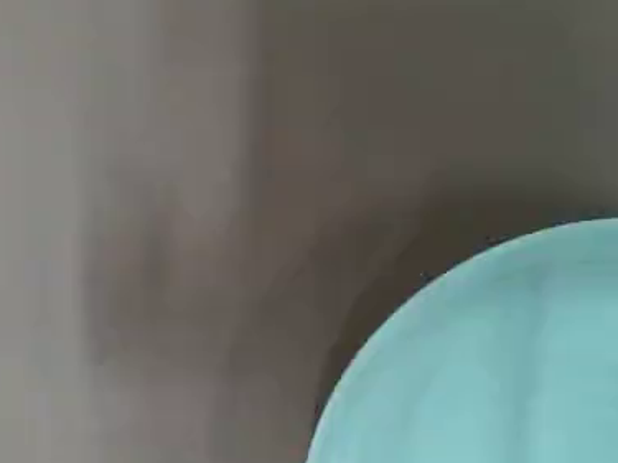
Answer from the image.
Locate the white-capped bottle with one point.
Not found

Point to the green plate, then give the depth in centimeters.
(x=567, y=419), 23.5 centimetres

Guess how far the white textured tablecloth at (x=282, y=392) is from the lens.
Not in the image

